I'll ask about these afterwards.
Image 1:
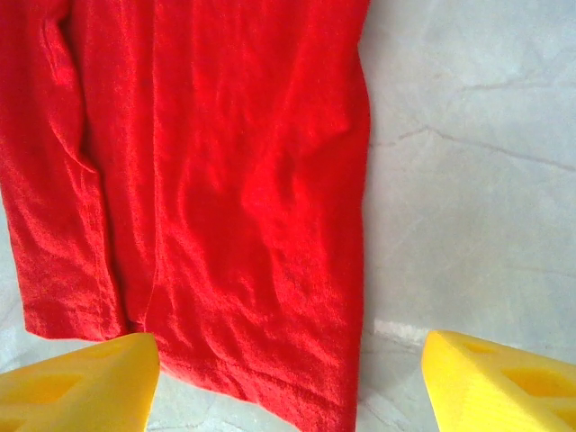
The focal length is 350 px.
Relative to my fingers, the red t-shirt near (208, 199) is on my left.
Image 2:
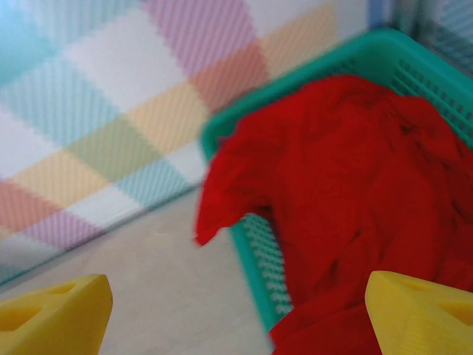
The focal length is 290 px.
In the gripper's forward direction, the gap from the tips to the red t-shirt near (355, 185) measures 8.0 in.
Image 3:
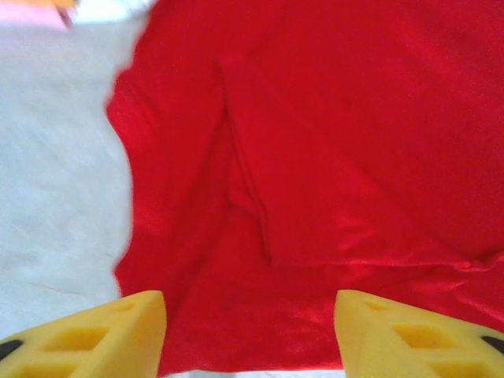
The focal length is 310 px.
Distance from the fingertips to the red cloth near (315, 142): 6.8 in.
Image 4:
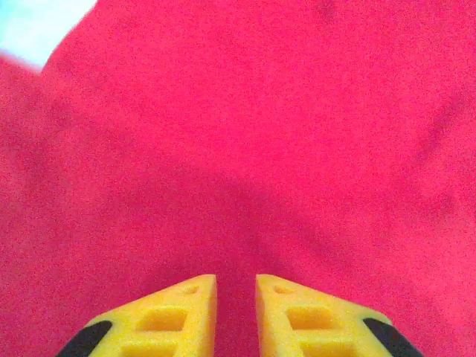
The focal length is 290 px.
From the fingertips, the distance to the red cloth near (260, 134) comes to 2.3 in.
